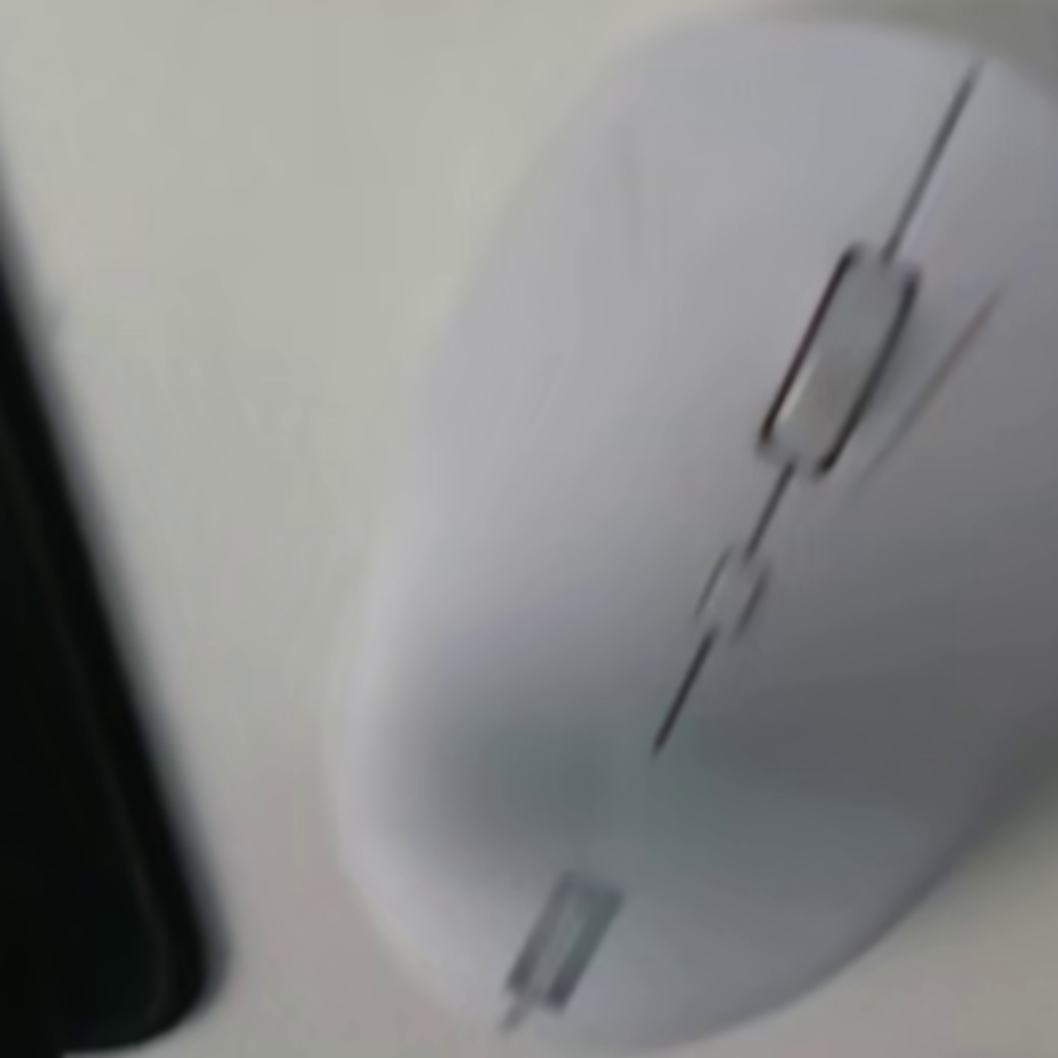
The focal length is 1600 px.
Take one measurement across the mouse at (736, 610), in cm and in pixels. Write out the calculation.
True size ≈ 9.2 cm
Endpoints: (585, 1046), (935, 39)
Size in pixels = √((935 − 585)² + (1046 − 39)²) = 1066 px
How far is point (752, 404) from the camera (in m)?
0.125
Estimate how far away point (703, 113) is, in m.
0.126
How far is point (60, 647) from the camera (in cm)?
17.4
